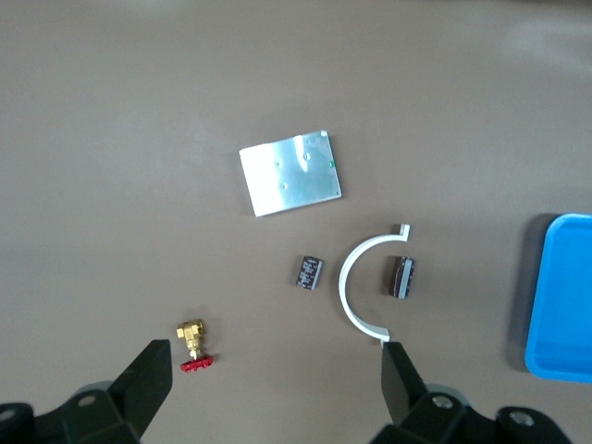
In this picture, the brass fitting is left of the gripper or right?
=> left
What distance is the curved white bracket from the robot's fingertips, in meters?
=> roughly 0.433 metres
Report the depth value at the brass fitting. (in meters)
=> roughly 0.566 metres
